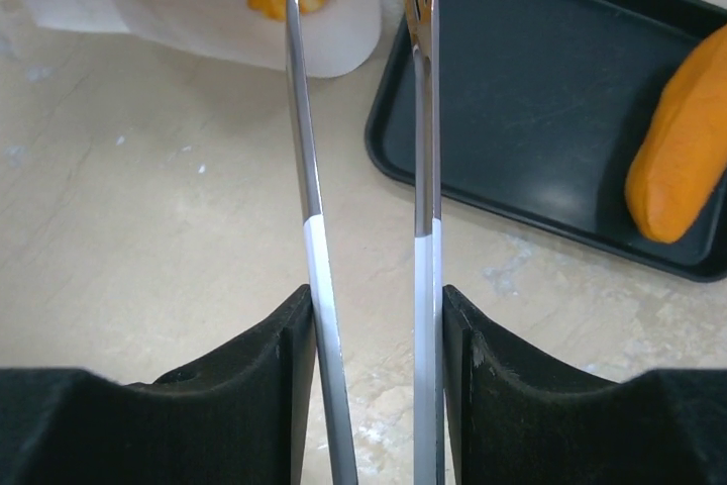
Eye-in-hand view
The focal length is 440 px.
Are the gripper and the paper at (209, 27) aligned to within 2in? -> no
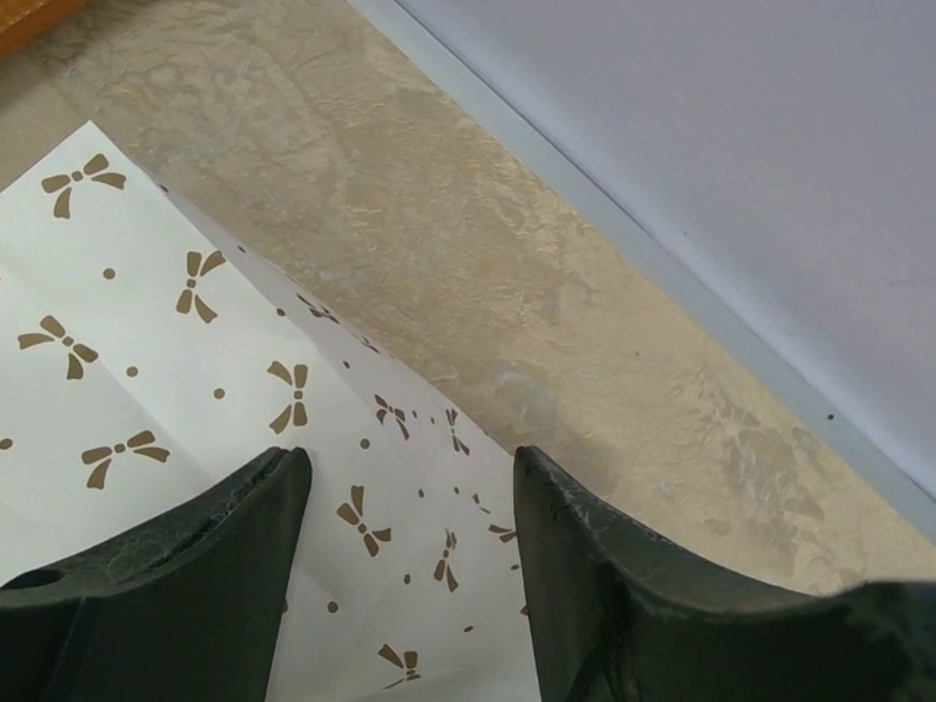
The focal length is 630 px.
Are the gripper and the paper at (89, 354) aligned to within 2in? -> no
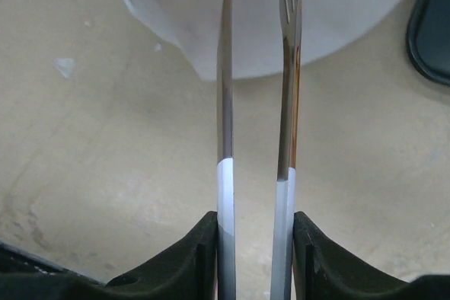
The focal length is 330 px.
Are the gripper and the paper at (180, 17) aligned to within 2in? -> no
